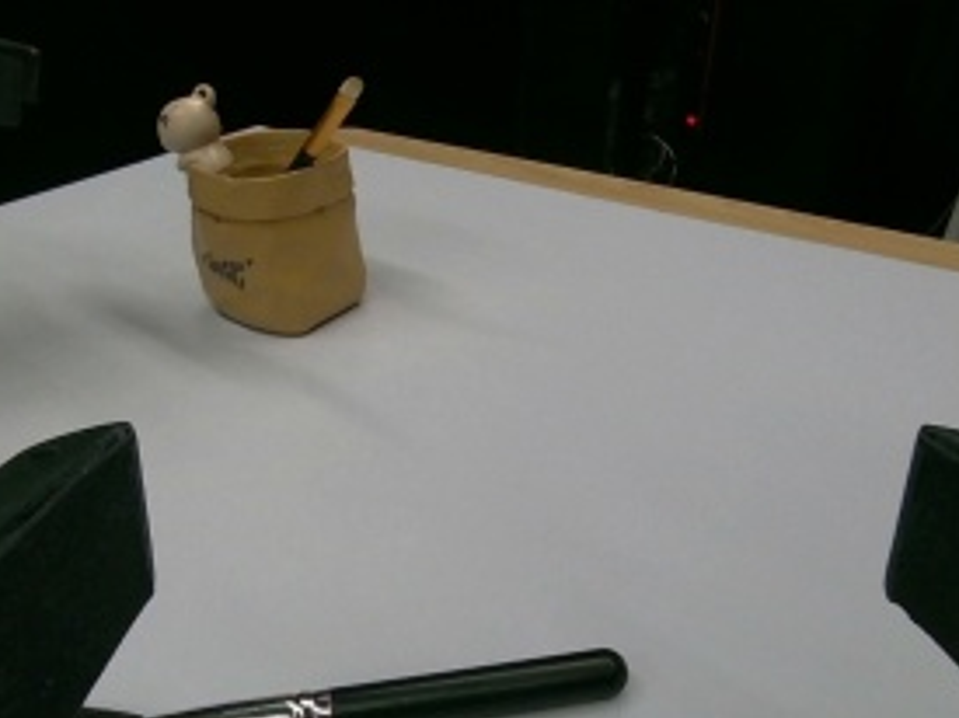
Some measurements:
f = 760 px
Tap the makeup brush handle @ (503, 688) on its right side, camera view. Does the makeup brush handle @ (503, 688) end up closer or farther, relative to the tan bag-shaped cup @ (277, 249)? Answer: Closer
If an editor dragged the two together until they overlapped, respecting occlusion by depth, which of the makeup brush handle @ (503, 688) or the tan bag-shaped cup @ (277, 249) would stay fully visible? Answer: The makeup brush handle
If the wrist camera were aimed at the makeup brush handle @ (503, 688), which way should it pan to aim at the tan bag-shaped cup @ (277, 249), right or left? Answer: Left
